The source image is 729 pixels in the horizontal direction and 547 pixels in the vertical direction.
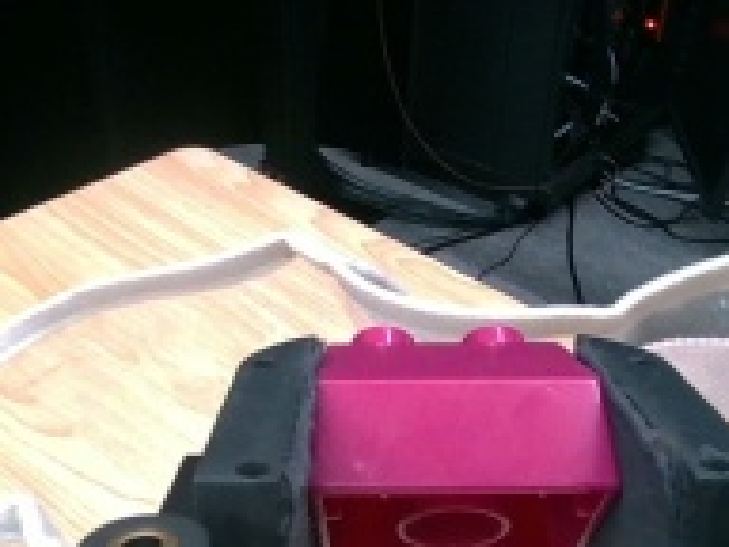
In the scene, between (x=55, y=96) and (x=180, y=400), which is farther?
(x=55, y=96)

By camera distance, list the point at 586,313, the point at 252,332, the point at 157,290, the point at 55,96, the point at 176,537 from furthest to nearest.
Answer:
the point at 55,96 → the point at 252,332 → the point at 157,290 → the point at 586,313 → the point at 176,537

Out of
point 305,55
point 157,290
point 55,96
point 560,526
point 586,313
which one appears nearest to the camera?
point 560,526

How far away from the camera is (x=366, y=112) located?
1.723m

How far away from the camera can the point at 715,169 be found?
64.52 inches

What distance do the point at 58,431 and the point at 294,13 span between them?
1.258 m

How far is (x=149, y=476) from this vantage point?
1.237ft

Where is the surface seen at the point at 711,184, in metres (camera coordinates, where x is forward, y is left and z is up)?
(1.664, -0.698, 0.178)

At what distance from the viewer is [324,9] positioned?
1605 mm

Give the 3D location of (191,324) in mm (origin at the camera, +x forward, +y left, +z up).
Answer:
(470, 98, -30)

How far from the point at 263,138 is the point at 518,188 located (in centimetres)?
52.7

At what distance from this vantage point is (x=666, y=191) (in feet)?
6.280

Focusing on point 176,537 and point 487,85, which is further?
point 487,85

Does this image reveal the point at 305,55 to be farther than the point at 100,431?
Yes

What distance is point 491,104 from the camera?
1629mm

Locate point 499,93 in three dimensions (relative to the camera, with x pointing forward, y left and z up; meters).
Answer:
(1.612, -0.259, 0.342)

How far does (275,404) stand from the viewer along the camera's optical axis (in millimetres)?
81

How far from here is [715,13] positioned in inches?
67.53

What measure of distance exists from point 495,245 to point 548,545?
164.9 centimetres

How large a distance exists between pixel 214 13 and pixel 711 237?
3.643 feet

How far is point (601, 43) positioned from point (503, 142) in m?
0.367

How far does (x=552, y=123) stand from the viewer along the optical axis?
1630 millimetres

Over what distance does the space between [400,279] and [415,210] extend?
128.6 cm
